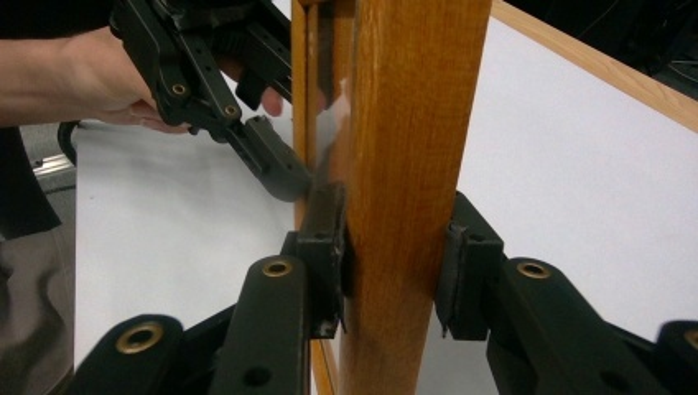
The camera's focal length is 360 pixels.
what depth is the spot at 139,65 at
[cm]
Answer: It's about 16.6 centimetres away.
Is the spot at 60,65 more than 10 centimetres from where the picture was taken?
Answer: yes
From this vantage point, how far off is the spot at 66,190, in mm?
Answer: 1016 millimetres, roughly.
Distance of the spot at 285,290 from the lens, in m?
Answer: Approximately 0.063 metres.
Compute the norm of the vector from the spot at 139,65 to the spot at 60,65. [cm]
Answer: Roughly 8.7 centimetres in a straight line.
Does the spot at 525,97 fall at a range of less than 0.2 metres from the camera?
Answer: no
